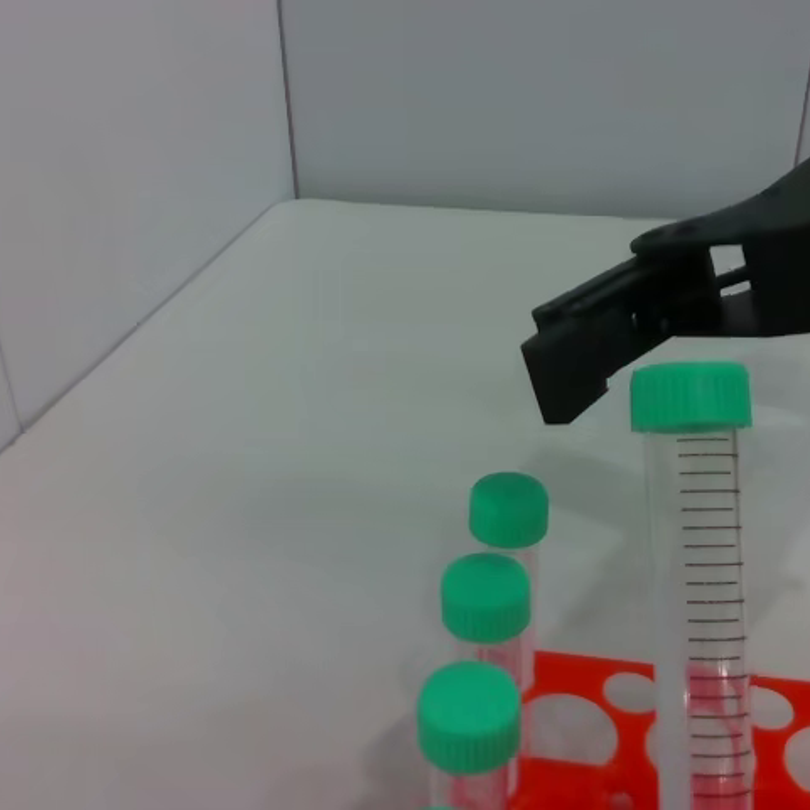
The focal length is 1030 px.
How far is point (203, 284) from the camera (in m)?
0.65
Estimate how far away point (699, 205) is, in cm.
75.6
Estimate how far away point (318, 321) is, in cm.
60.3
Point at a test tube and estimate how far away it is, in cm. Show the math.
Location: (469, 701)
Edges: (419, 735), (518, 735)
Span in the image = 518 - 419 = 99 px
True span ≈ 1.9 cm
Depth = focal length × true span / span in the image = 1030 × 1.9 / 99 = 19.8 cm
